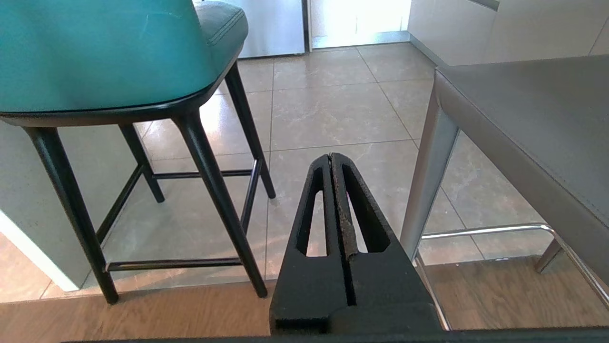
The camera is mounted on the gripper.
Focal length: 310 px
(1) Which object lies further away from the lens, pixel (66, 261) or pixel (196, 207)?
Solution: Pixel (196, 207).
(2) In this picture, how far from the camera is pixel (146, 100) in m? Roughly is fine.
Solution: 0.45 m.
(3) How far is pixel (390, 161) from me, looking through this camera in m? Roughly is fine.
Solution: 1.23 m.
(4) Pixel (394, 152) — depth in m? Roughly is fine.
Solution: 1.27 m.
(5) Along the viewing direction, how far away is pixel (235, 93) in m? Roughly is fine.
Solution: 0.79 m.
